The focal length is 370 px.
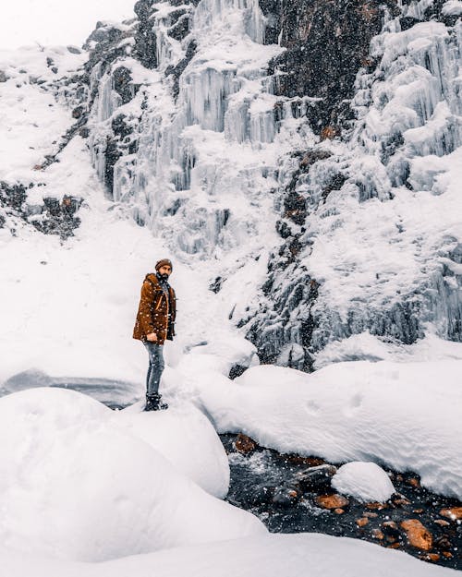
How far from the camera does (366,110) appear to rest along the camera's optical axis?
44.5ft

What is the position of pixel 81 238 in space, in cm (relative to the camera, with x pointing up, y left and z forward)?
(233, 697, 1719)

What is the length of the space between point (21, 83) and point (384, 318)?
1161 inches

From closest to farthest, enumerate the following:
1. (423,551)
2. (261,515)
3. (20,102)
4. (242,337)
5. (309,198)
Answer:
(423,551)
(261,515)
(242,337)
(309,198)
(20,102)

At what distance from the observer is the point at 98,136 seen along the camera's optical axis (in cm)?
2039

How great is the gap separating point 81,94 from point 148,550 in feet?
93.3

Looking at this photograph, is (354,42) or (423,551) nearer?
(423,551)

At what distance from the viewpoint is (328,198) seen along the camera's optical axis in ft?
40.6

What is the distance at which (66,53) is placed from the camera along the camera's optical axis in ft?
99.5

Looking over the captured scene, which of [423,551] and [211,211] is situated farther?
[211,211]

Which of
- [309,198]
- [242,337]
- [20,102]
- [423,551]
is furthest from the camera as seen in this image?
[20,102]

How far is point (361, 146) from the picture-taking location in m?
12.5

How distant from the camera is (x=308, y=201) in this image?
13.2 metres

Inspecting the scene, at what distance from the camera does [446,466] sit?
3.47m

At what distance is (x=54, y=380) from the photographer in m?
5.07

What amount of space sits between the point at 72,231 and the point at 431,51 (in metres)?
15.9

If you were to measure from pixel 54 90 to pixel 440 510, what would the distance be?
31396mm

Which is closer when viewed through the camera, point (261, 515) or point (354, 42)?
point (261, 515)

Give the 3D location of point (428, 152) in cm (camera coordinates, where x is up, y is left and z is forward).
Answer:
(407, -591, 1104)

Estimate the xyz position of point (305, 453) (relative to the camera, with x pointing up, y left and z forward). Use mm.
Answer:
(-1944, -874, 4328)

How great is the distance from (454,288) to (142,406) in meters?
7.72

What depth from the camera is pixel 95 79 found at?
76.0 ft

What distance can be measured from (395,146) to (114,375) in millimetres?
10854
